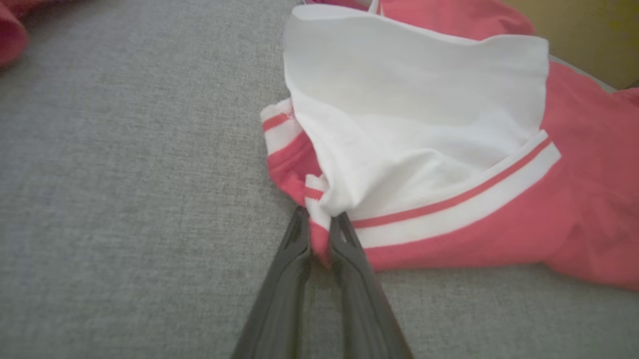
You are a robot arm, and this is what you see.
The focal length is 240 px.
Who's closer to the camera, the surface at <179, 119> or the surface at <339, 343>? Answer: the surface at <339, 343>
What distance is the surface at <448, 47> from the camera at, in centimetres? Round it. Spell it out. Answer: twelve centimetres
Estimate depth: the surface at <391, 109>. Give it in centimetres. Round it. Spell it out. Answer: twelve centimetres
